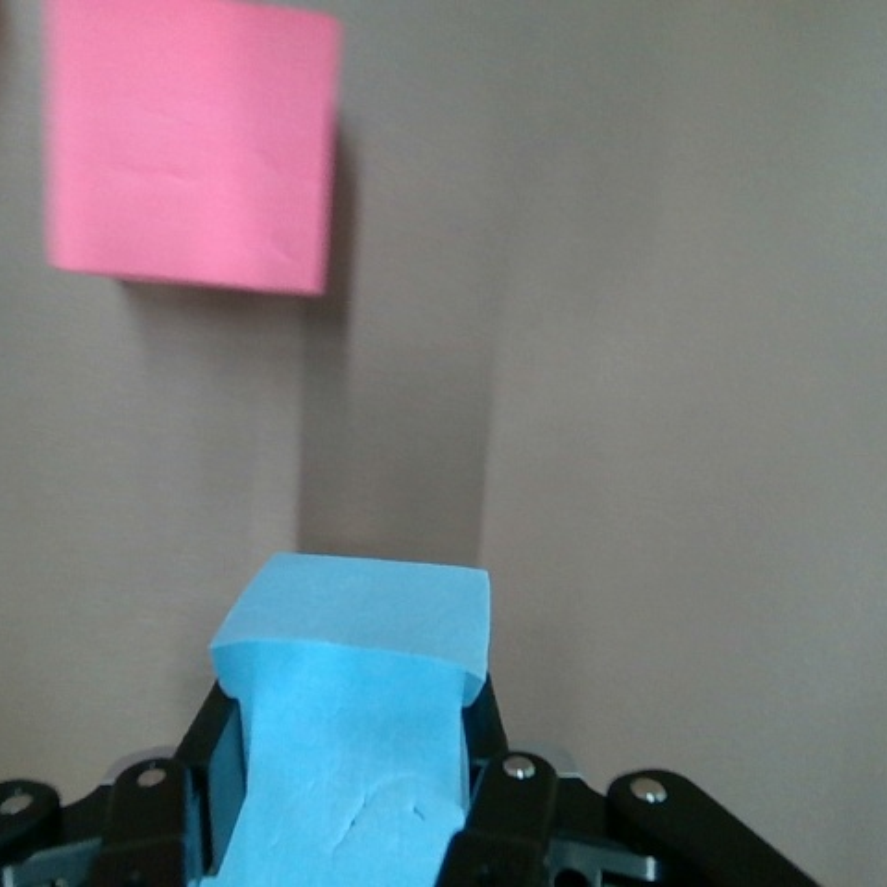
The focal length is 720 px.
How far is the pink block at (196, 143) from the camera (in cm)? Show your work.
Physical size ≈ 6.0 cm
Opposite edges: (47, 136), (333, 151)
Apparent size = √((333 − 47)² + (151 − 136)²) = 286 px
Depth = focal length × physical size ÷ apparent size = 720 × 6.0 ÷ 286 = 15.1 cm
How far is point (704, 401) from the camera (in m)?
0.242
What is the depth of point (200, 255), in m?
0.156
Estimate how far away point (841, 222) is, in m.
0.236
